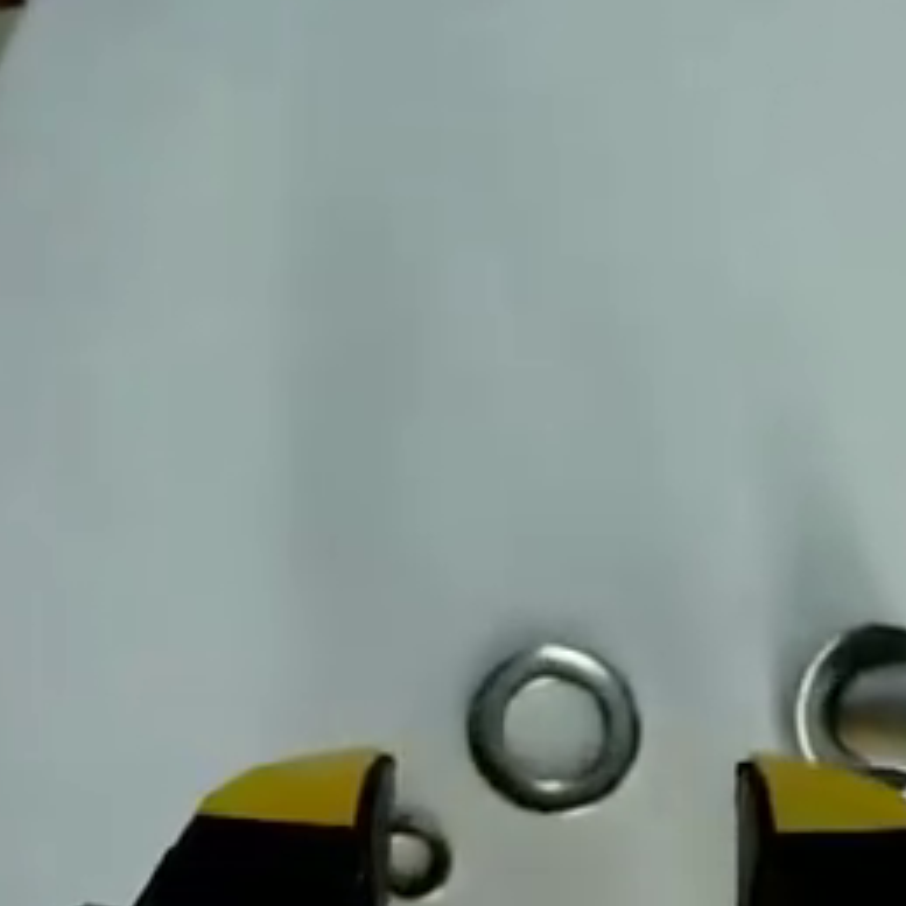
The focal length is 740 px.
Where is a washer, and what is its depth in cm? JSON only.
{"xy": [547, 662], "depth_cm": 15.0}
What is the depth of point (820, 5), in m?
0.216
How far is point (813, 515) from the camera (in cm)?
15.7
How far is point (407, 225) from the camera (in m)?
0.189
